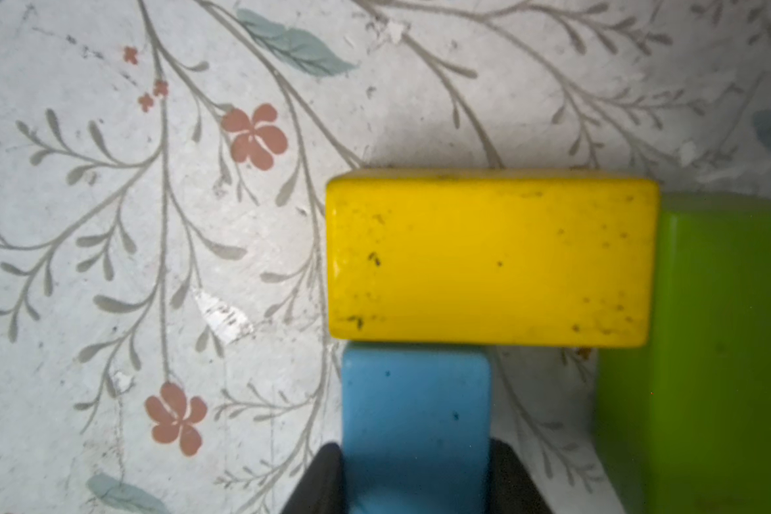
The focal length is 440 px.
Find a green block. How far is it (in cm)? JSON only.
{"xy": [723, 378], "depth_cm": 7.7}
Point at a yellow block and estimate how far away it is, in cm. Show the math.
Position in the image: (490, 259)
Opposite edges: (326, 252), (655, 261)
Apparent size = sqrt((655 - 326)^2 + (261 - 252)^2) = 329 px
Physical size ≈ 5.7 cm
Depth = focal length * physical size / apparent size = 440 * 5.7 / 329 = 7.6 cm
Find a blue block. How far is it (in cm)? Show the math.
Position in the image: (415, 405)
Opposite edges: (344, 481), (487, 485)
Apparent size = sqrt((487 - 344)^2 + (485 - 481)^2) = 143 px
Physical size ≈ 2.7 cm
Depth = focal length * physical size / apparent size = 440 * 2.7 / 143 = 8.3 cm
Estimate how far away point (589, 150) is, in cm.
10.2
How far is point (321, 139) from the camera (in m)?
0.105
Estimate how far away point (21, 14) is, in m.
0.105
